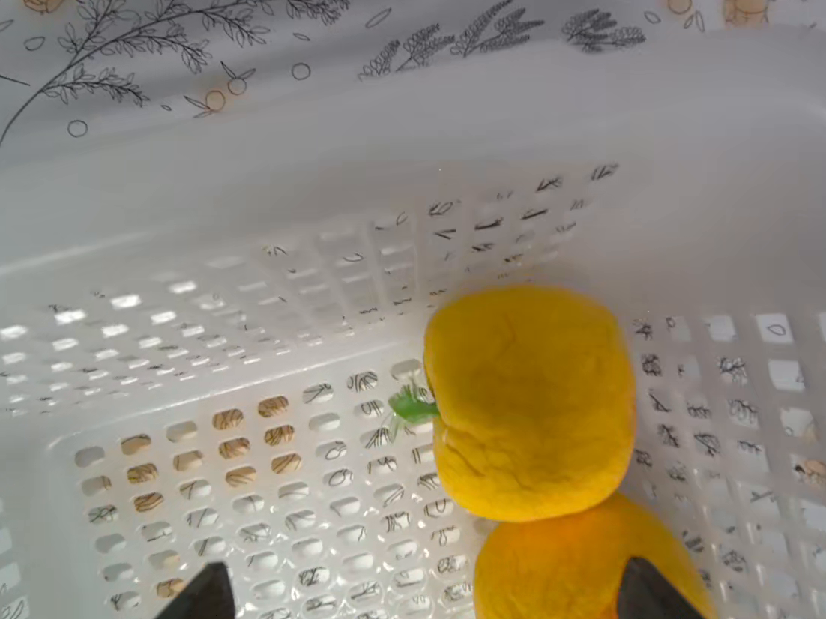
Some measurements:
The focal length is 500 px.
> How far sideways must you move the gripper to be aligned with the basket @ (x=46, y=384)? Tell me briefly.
About 4.1 inches to the left.
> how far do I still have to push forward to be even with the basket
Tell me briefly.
2.0 inches forward.
